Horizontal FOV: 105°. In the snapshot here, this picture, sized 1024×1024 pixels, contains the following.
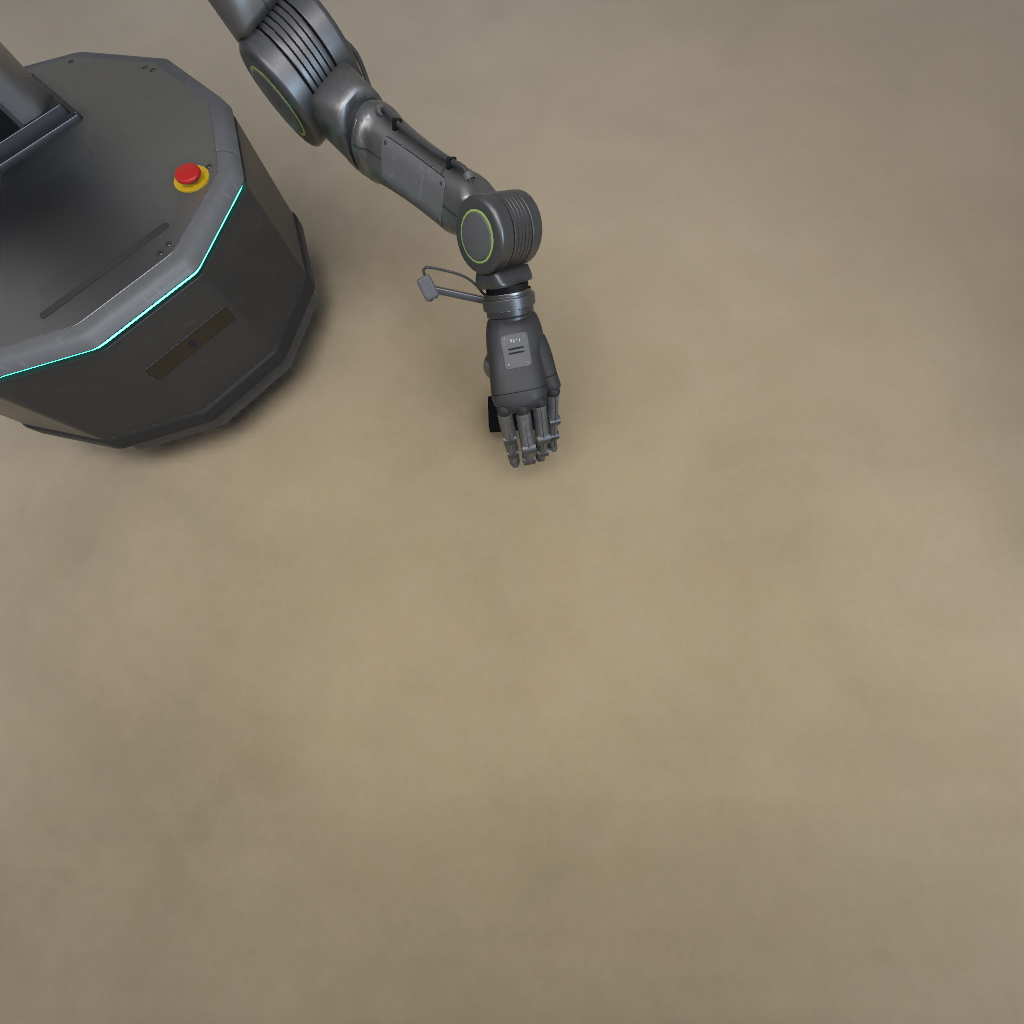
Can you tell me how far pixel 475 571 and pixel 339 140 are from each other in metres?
0.584

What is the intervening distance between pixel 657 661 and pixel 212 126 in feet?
3.238

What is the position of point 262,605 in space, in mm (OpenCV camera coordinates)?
(-399, 150, 620)

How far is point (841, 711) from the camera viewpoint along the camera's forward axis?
0.538m

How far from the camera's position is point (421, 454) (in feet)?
2.215

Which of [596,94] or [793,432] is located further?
[596,94]

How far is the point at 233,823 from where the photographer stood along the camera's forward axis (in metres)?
0.541

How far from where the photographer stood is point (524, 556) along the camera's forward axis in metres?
0.618

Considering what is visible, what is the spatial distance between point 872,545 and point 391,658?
0.756 meters

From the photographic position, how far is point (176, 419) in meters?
0.617

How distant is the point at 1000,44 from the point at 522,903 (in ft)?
6.305

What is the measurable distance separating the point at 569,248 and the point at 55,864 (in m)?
1.289

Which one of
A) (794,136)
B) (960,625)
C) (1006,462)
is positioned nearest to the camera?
(960,625)

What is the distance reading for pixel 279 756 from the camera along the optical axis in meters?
0.561

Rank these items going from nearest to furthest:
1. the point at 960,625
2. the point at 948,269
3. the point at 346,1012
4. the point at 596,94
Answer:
the point at 346,1012 < the point at 960,625 < the point at 948,269 < the point at 596,94

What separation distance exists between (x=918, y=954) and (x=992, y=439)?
73.0cm

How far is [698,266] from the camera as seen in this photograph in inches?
29.50

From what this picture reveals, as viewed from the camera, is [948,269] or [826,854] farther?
[948,269]

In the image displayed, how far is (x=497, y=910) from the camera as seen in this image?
19.65 inches

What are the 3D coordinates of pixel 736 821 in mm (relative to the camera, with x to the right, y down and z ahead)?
(296, 408, 511)

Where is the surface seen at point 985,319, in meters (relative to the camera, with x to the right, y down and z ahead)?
(0.839, -0.341, 0.686)

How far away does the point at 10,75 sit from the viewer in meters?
0.503

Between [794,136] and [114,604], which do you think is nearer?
[114,604]
